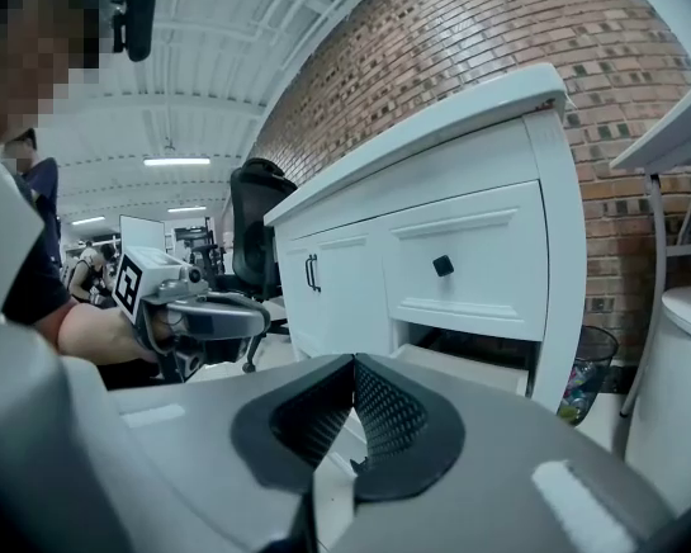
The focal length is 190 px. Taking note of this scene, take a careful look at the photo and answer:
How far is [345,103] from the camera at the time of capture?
0.92m

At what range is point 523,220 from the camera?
0.18 m

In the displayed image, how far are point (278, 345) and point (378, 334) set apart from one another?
103.7cm

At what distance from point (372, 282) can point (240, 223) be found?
0.85m

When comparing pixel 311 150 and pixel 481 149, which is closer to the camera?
pixel 481 149

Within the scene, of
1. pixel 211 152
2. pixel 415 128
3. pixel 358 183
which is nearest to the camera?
pixel 415 128

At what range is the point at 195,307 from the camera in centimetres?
16.6

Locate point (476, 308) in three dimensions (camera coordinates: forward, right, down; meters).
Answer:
(0.262, 0.203, 0.054)

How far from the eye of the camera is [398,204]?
1.105 feet

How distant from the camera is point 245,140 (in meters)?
2.80

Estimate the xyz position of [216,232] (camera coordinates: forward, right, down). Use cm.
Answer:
(441.5, -340.4, -109.6)

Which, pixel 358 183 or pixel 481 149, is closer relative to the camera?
pixel 481 149

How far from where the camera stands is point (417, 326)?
0.46 m

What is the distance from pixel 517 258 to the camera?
0.653 ft

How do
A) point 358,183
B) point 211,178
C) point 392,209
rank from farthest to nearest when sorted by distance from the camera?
point 211,178 → point 358,183 → point 392,209

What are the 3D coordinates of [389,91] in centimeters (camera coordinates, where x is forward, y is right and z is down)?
(68.8, 21.4, -91.0)

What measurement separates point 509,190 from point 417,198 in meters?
0.15

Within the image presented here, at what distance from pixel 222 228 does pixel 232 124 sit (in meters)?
2.70

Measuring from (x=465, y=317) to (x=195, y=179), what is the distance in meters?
5.33

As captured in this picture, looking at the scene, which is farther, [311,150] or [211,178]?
[211,178]

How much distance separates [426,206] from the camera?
0.29 metres

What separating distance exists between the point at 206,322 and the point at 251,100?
3.23 m

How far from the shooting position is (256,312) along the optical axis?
0.18 meters
